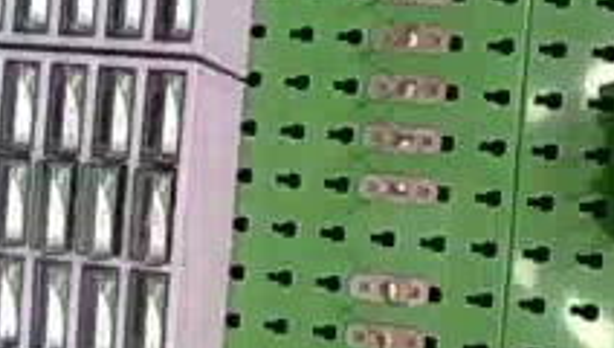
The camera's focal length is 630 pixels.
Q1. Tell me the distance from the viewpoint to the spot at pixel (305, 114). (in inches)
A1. Approx. 25.0 inches

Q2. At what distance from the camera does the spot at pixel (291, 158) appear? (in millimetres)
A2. Approx. 638 millimetres

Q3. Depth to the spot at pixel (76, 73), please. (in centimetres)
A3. Approx. 50.5 centimetres

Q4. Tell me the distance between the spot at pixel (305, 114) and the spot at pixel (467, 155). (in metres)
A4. Approx. 0.166 metres

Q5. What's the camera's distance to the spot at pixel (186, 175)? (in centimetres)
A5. Approx. 49.5 centimetres

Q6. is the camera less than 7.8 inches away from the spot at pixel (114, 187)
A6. No

